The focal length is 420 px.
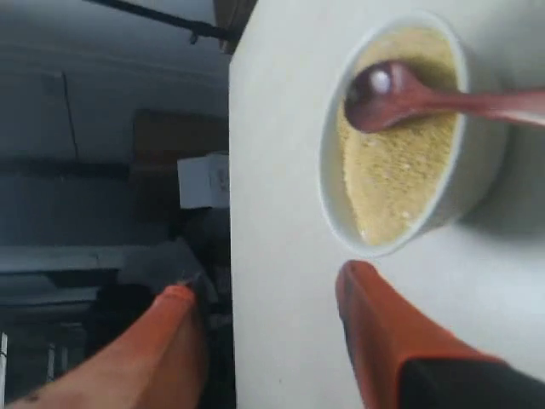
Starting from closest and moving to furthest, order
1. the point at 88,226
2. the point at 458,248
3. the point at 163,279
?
the point at 458,248
the point at 163,279
the point at 88,226

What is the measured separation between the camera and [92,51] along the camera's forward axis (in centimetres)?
143.5

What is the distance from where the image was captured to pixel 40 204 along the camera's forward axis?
6.815 ft

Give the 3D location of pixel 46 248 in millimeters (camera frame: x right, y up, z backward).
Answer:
(-1066, -289, -2006)

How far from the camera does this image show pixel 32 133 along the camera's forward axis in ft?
6.188

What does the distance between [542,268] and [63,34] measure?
1.504m

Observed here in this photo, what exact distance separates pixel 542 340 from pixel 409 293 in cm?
9.2

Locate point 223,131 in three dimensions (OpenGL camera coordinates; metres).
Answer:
(-0.208, 0.241, -1.813)

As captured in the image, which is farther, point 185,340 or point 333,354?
point 333,354

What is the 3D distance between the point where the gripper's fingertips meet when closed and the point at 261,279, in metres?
0.455

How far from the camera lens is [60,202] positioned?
2.105m

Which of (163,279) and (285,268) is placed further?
(163,279)

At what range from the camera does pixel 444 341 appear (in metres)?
0.077

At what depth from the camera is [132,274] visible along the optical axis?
5.304 feet

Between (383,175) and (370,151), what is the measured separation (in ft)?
0.061

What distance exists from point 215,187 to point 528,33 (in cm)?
137.1

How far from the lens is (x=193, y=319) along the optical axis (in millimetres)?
99

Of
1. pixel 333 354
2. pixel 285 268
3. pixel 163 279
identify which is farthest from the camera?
pixel 163 279

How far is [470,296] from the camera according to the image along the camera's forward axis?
0.221 m

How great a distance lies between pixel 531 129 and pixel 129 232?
2.096 m

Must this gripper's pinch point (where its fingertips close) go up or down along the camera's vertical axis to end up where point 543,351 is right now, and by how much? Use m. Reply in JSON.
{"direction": "down", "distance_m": 0.036}

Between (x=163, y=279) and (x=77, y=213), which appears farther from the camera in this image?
(x=77, y=213)

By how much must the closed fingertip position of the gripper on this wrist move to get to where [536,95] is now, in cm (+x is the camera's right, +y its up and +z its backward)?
(8.1, 6.3, -1.2)

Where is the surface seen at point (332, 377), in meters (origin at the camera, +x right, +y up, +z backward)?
(0.052, -0.163, -0.361)

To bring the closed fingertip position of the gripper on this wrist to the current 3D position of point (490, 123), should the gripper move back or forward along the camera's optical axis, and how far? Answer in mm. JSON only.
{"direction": "forward", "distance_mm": 63}

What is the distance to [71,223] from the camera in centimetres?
207.2

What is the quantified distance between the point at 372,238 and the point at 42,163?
227.8 cm
